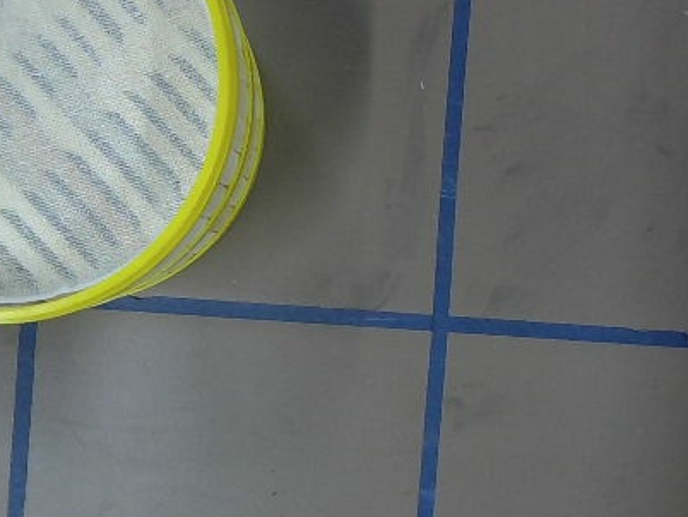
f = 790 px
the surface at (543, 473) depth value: 47.8 cm
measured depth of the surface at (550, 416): 47.7 cm
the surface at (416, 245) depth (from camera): 47.7 cm
